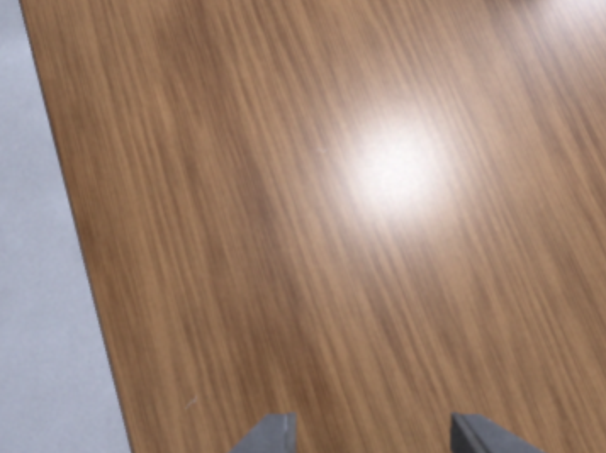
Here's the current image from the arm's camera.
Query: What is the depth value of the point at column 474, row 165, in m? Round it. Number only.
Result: 0.18
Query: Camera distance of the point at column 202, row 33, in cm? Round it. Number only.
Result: 19
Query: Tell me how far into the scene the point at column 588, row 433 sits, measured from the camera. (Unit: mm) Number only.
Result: 165
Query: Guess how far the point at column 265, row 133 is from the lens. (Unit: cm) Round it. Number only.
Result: 18
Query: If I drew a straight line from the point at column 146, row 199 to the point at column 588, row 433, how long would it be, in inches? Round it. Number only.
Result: 7
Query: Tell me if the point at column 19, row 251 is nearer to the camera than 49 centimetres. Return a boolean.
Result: False
